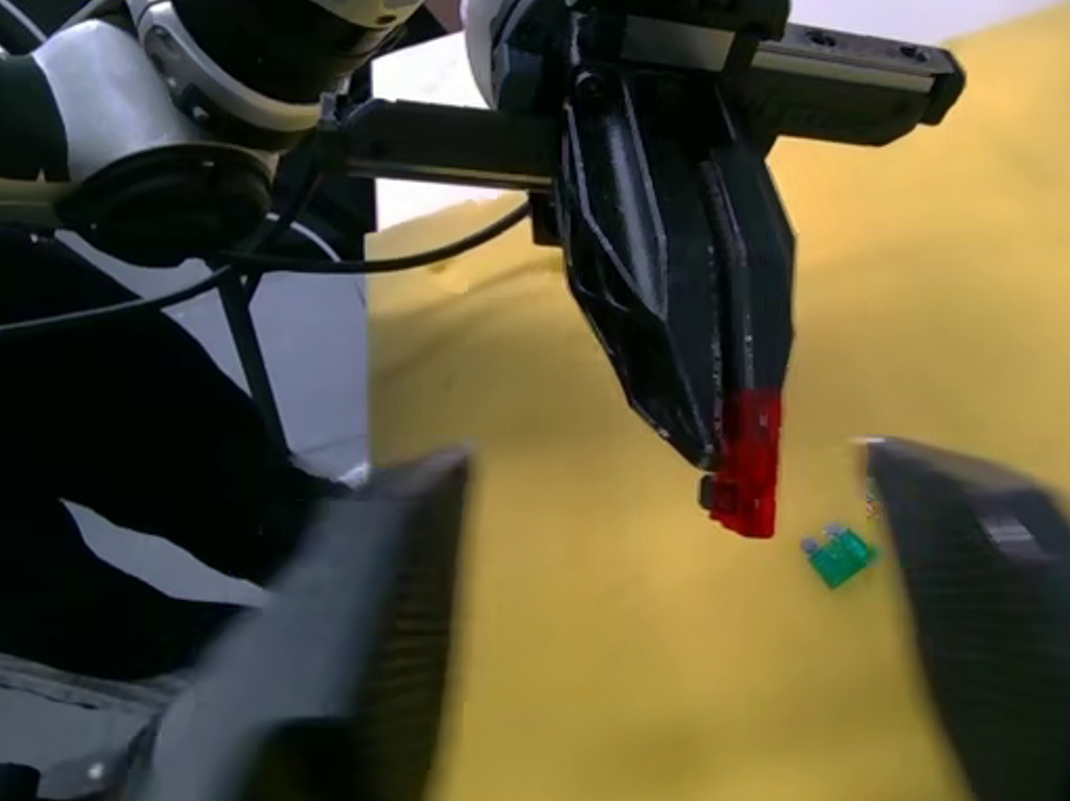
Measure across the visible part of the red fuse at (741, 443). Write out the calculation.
Actual span ≈ 1.9 cm
Endpoints: (736, 532), (745, 388)
Span in the image = √((745 - 736)² + (532 - 388)²) = 144 px
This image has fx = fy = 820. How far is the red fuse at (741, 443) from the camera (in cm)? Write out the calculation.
Depth = focal length · actual span / span in the image = 820 · 1.9 / 144 = 10.8 cm
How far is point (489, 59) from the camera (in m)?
0.17
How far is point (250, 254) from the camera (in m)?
0.30
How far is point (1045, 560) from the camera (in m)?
0.07
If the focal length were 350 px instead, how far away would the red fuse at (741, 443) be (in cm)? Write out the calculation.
Depth = focal length · actual span / span in the image = 350 · 1.9 / 144 = 4.6 cm
